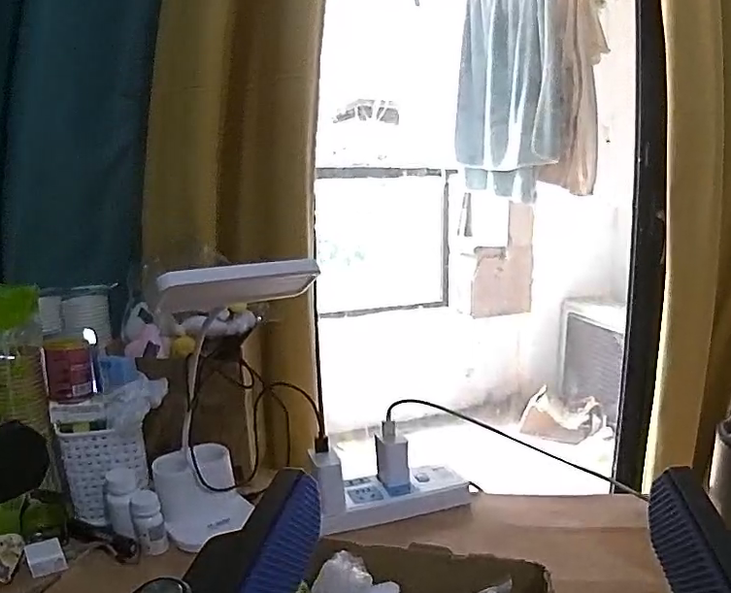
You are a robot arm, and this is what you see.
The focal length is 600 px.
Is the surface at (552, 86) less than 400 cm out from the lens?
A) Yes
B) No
A)
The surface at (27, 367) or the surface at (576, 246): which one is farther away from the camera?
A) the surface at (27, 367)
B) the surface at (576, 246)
B)
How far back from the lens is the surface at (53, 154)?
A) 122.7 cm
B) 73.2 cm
B)
